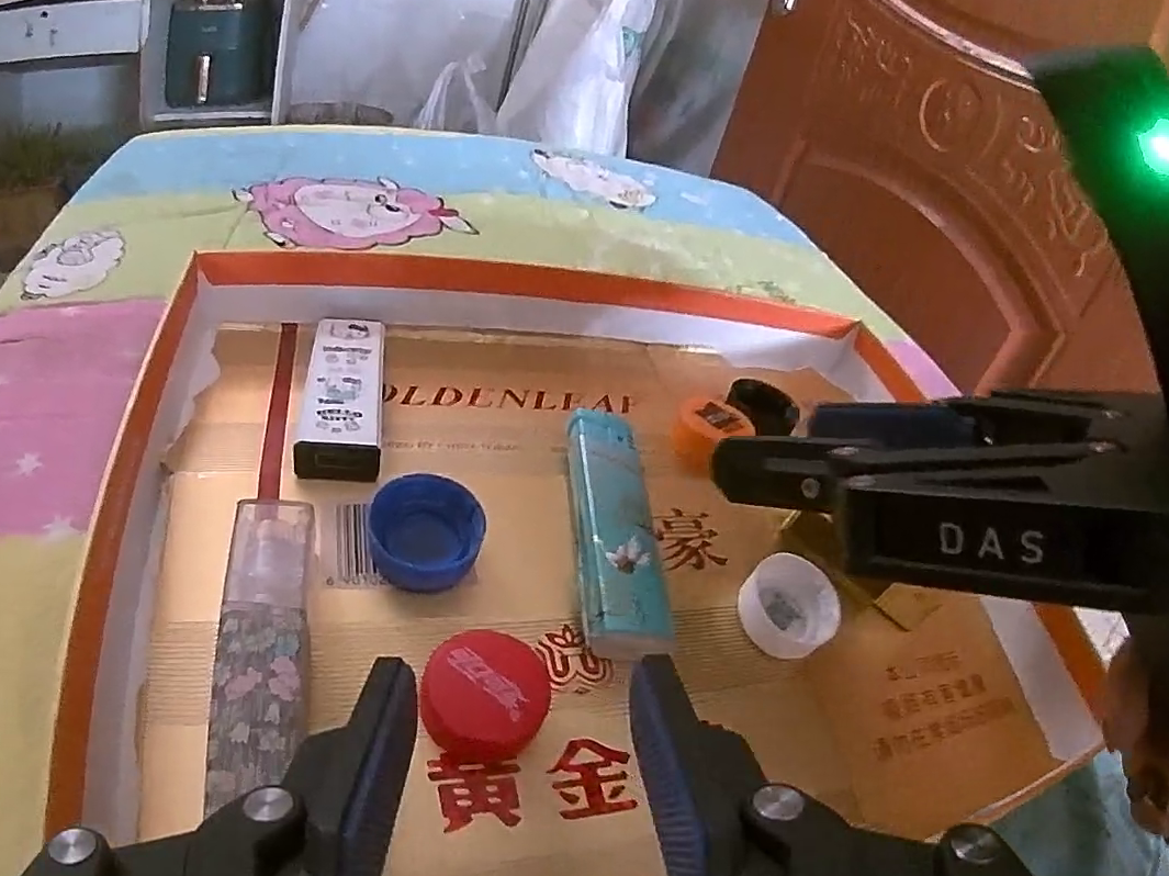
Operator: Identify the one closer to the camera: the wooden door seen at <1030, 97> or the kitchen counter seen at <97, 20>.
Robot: the wooden door
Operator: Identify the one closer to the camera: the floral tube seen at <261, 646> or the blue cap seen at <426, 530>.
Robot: the floral tube
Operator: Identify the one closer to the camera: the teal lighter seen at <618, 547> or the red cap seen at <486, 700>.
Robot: the red cap
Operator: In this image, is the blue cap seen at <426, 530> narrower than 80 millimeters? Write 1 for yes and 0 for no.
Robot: 1
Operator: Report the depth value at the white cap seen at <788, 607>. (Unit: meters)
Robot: approx. 0.187 meters
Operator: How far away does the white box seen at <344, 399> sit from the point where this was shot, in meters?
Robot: approx. 0.197 meters
